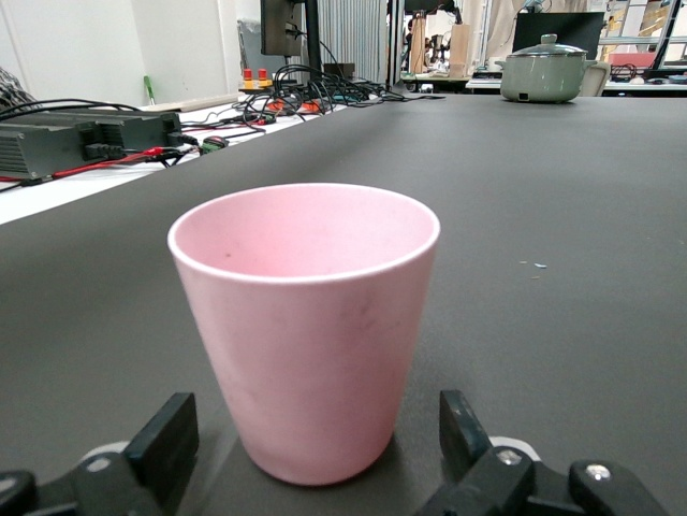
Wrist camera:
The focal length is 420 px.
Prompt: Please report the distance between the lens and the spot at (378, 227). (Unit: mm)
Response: Looks like 148 millimetres.

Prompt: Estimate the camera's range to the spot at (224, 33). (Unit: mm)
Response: The camera is 2426 millimetres from the spot at (224, 33).

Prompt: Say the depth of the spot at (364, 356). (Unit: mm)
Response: Roughly 104 millimetres.

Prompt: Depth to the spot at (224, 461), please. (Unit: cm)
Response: The depth is 14 centimetres.

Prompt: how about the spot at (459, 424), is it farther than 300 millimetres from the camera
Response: No

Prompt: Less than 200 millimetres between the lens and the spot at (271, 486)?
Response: Yes

